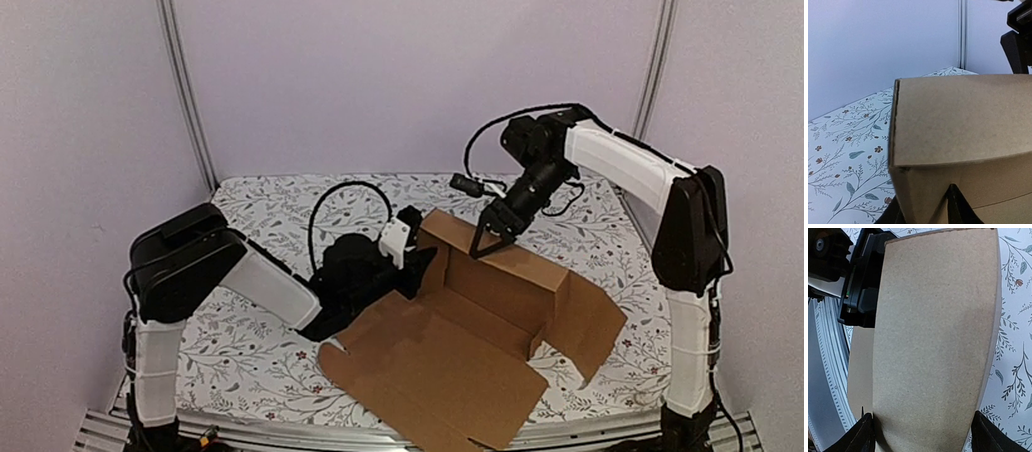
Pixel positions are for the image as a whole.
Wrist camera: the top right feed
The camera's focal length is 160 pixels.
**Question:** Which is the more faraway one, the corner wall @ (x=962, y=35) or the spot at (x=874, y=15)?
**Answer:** the corner wall @ (x=962, y=35)

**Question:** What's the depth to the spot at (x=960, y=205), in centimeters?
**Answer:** ~6.7 centimeters

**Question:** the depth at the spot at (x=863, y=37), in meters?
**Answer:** ~0.400 meters

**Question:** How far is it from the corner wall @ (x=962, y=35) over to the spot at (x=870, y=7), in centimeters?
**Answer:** ~42.8 centimeters

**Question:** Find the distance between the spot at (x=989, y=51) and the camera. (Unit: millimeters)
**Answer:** ~593 millimeters

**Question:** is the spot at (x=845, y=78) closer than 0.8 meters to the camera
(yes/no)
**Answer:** yes

